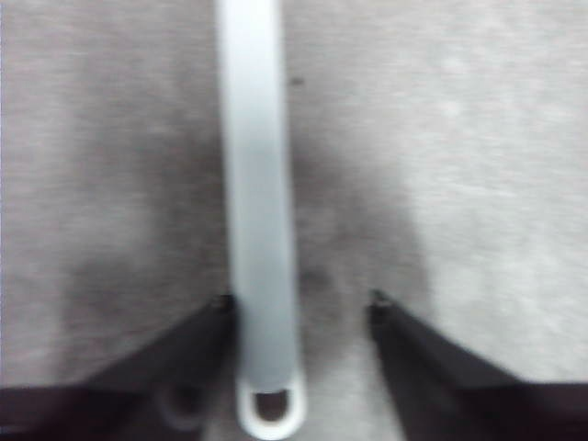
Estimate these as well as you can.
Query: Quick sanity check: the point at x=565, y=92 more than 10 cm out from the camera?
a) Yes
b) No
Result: a
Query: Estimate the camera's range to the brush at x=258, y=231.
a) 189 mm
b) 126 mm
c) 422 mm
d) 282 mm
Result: b
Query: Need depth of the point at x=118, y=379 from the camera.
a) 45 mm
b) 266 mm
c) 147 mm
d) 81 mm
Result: d
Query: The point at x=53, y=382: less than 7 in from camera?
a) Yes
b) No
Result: a
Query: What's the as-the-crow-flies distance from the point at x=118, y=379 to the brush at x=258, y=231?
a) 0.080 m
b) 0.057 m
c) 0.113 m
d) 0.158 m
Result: b
